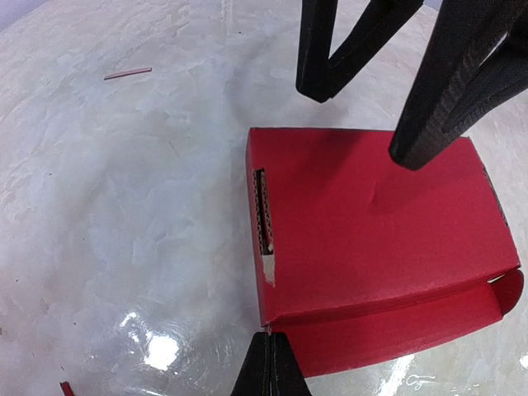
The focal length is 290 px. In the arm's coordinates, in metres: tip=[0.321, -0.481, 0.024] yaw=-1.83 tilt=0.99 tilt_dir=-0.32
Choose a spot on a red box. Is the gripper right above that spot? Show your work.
Red box: pixel (385, 261)
Spot straight below the gripper: (265, 343)
Gap right in the image ≈ 0.042 m
Gap up in the image ≈ 0.026 m
Image right, in the arm's axes = (cos(yaw), sin(yaw)) = (cos(-1.83), sin(-1.83)) = (-0.256, -0.967)
Image up, in the arm's axes = (-sin(yaw), cos(yaw)) = (0.967, -0.256)
Move = gap right · image right + gap up · image up = 0.042 · (-0.256, -0.967) + 0.026 · (0.967, -0.256) = (0.014, -0.047) m
Goal = tip + move = (0.321, -0.481) + (0.014, -0.047) = (0.335, -0.528) m
Length of the move = √(0.014² + (-0.047)²) = 0.049 m
Lined up (within 0.02 m)? 0.049 ≥ 0.02, so no
